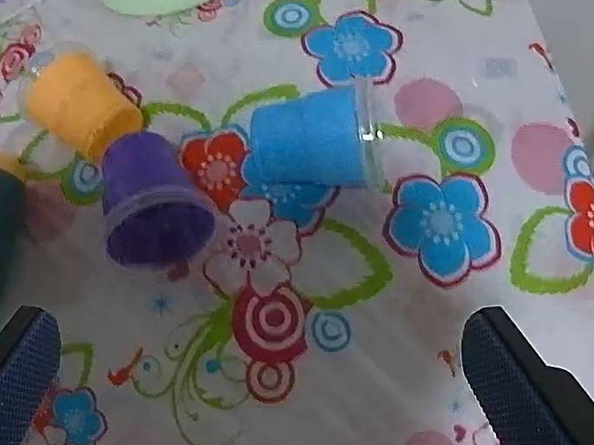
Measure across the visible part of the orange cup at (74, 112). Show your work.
Physical size ≈ 6.1 cm
Edge pixels: (50, 133), (113, 81)
Size in pixels = √((113 − 50)² + (133 − 81)²) = 82 px
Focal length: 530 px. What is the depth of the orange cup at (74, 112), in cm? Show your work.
Distance = focal length × physical size / size in pixels = 530 × 6.1 / 82 = 39.4 cm
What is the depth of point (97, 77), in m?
0.382
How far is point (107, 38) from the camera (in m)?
0.484
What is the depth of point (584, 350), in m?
0.277
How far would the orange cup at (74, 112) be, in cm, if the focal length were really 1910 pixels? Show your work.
Distance = focal length × physical size / size in pixels = 1910 × 6.1 / 82 = 142.1 cm
